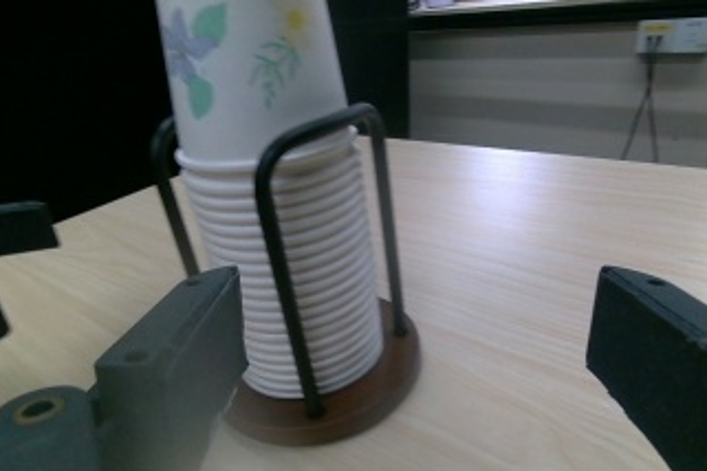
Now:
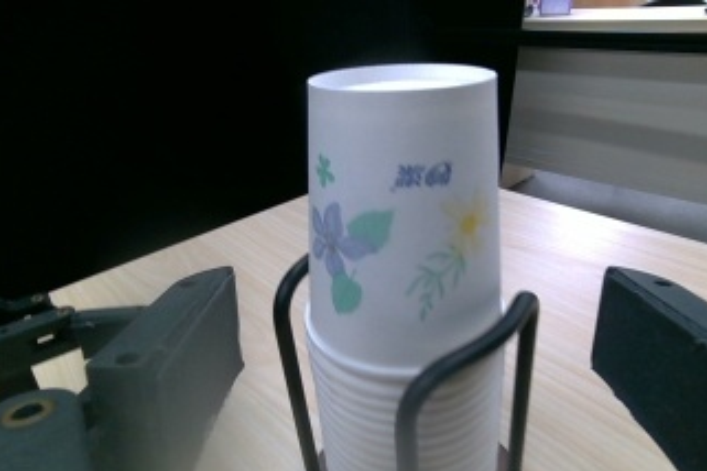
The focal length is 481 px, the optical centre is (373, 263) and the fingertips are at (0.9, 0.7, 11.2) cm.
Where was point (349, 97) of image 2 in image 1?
out of view
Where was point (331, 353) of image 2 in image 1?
[197, 163]
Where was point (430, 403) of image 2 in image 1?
[281, 179]
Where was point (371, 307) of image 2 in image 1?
[222, 101]
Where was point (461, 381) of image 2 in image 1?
[313, 173]
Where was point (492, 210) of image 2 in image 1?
[315, 15]
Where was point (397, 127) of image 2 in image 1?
out of view
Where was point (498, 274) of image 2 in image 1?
[336, 80]
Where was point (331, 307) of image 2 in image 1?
[191, 117]
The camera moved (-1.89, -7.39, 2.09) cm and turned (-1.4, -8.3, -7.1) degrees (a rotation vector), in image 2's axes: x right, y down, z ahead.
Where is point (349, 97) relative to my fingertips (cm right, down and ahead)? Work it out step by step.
Match in image 1: out of view, so can't triangulate
Estimated depth ≈ 11.8 cm
Right of the camera = (x - centre x) * depth / focal length = (349 - 373) * 11.8 / 481 = -0.6 cm
Down from the camera = (y - centre y) * depth / focal length = (97 - 263) * 11.8 / 481 = -4.1 cm
Offset = (right, down, depth) - fingertips = (-0.6, -4.1, 11.8) - (0.9, 0.7, 11.2) = (-1.5, -4.8, 0.6) cm
Between the fingers? no
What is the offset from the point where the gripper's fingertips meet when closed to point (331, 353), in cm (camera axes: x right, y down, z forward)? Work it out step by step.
Match in image 1: (197, 163)
Lens distortion: small
Corrected for the turn = (197, 163) rotated by (1.4, 8.3, 7.1) degrees = (285, 139)
Shift in y = 139 - 353 = -214 px
Pixels from centre = 139 - 263 = -124 px
Depth = (focal length * move down - pixels from centre * move ahead) / shift = (481 * (-7.39) - (-124) * 2.09) / (-214) = (-3554.59 - (-259.16)) / (-214) = -3295.43 / (-214) = 15.4 cm
Right of the camera = (x - centre x) * depth / focal length = (331 - 373) * 15.4 / 481 = -1.3 cm
Down from the camera = (y - centre y) * depth / focal length = (353 - 263) * 15.4 / 481 = 2.9 cm
Offset = (right, down, depth) - fingertips = (-1.3, 2.9, 15.4) - (0.9, 0.7, 11.2) = (-2.2, 2.2, 4.2) cm
Between the fingers? no
